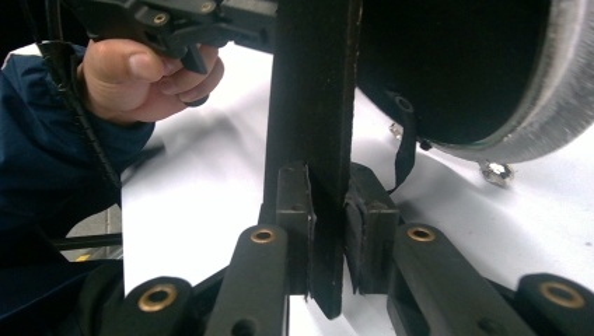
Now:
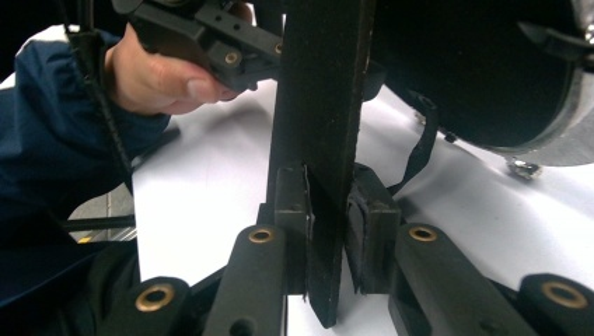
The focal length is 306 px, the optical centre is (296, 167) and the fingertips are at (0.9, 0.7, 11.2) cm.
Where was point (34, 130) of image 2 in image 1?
[15, 138]
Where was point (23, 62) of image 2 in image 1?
[6, 75]
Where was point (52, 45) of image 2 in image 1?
[29, 59]
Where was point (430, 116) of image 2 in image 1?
[408, 120]
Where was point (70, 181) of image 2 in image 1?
[57, 191]
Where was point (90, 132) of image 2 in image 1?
[69, 141]
